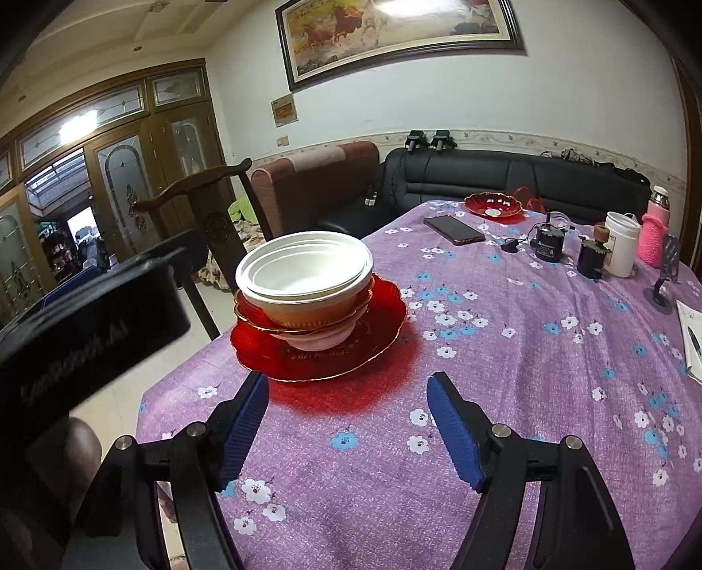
1. Given 0.11 m, is the large red plate at (377, 337) nearer the camera than that? Yes or no?
No
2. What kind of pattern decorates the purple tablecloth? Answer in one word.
Floral
3. Between the spot at pixel (193, 150) and the phone at (453, 229), which is nearer the lens? Answer in a sentence.
Looking at the phone at (453, 229) and the spot at pixel (193, 150), the camera sits closer to the phone at (453, 229).
4. Give the depth of the purple flowered cloth at (528, 373) relative to the camera. In meters, please. Answer in a sentence.
Along the camera's viewing axis, the purple flowered cloth at (528, 373) is 0.233 m out.
5. Guess how far the red dish at (494, 204) is from the lens. In meters, please. Answer in a sentence.
Measured from the camera, the red dish at (494, 204) is 0.668 m away.
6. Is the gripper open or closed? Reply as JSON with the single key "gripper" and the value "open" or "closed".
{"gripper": "open"}
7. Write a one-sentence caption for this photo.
A gripper reaches over a table in a living room where bowls and red dishes are stacked.
